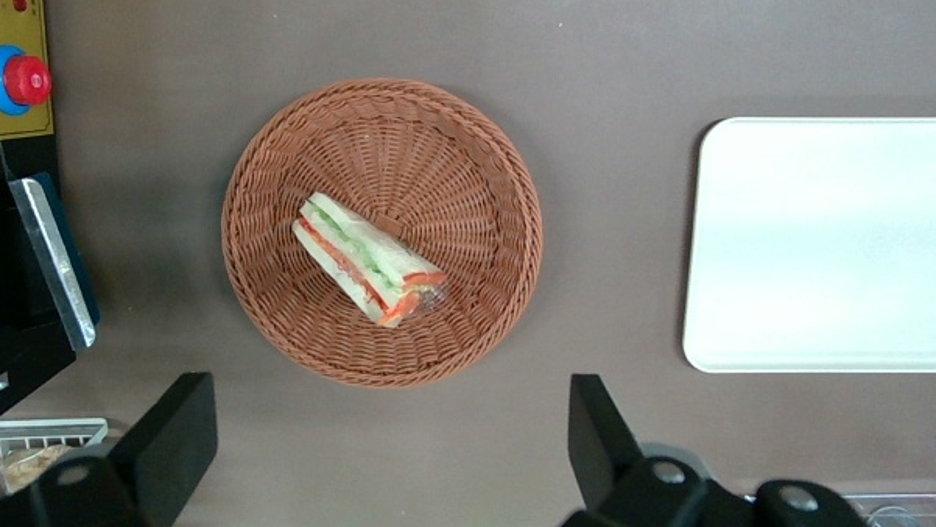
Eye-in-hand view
Q: If the robot picked up the round reddish-brown woven wicker basket near (404,153), which way would it have to carry it in the image to reach the sandwich, down or up?
A: Down
Q: gripper needs to line up with the sandwich — move left or right?
A: Left
